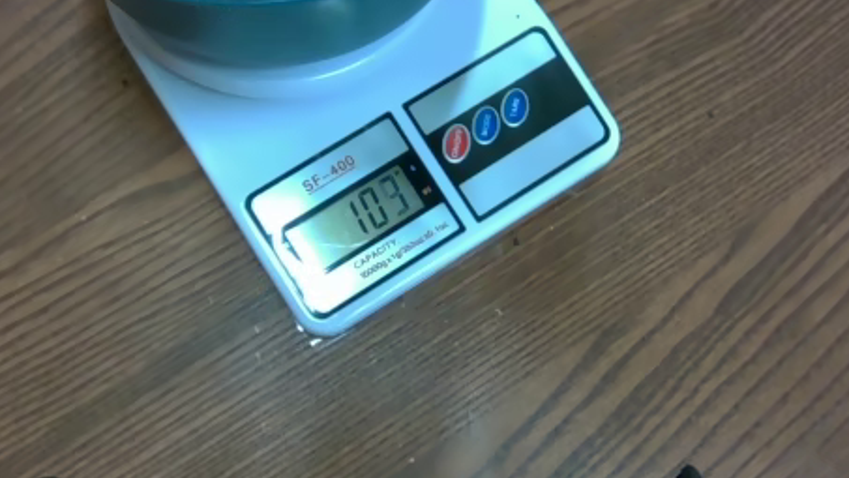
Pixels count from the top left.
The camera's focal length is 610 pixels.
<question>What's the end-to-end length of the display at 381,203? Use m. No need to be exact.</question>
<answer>0.05</answer>
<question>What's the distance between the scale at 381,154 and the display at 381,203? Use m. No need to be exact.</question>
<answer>0.02</answer>
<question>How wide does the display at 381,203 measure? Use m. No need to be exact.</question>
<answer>0.02</answer>
